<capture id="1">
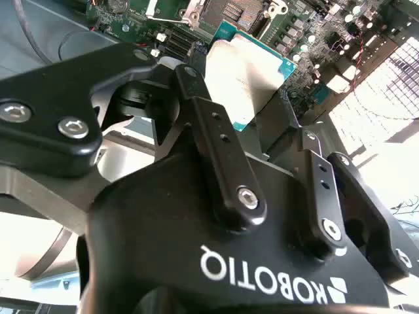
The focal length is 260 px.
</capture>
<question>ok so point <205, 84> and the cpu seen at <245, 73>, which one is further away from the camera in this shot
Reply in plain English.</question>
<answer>It would be the cpu seen at <245, 73>.</answer>
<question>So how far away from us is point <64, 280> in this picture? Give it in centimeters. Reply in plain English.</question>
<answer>The camera is 29.5 centimetres from point <64, 280>.</answer>
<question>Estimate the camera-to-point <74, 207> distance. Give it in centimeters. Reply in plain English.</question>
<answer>Depth: 6.1 centimetres.</answer>
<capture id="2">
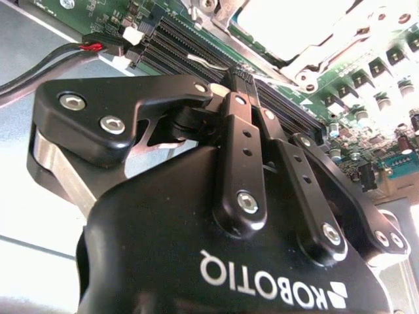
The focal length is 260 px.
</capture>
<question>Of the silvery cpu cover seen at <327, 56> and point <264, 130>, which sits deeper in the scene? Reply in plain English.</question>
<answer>The silvery cpu cover seen at <327, 56> is deeper.</answer>
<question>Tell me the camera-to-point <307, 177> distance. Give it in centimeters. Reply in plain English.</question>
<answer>Roughly 8.4 centimetres from the viewpoint.</answer>
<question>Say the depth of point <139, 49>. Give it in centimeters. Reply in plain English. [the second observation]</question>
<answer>The camera is 14.8 centimetres from point <139, 49>.</answer>
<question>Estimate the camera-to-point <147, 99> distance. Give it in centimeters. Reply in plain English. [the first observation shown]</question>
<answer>Its depth is about 10.1 centimetres.</answer>
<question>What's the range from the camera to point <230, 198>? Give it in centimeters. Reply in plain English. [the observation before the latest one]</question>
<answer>Depth: 6.1 centimetres.</answer>
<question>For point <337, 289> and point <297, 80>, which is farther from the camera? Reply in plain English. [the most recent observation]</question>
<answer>Point <297, 80> lies farther out.</answer>
